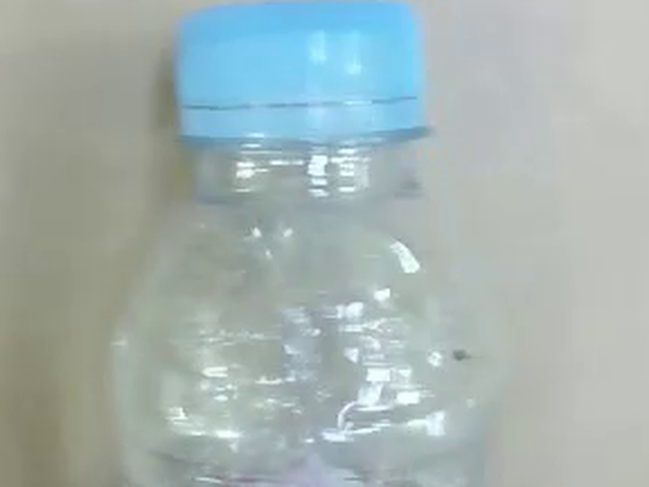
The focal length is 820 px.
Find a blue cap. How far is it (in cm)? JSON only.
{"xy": [291, 68], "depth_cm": 9.5}
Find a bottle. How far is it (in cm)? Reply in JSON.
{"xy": [307, 373], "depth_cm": 10.1}
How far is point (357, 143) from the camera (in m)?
0.100
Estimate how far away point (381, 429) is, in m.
0.101
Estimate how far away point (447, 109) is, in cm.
12.5
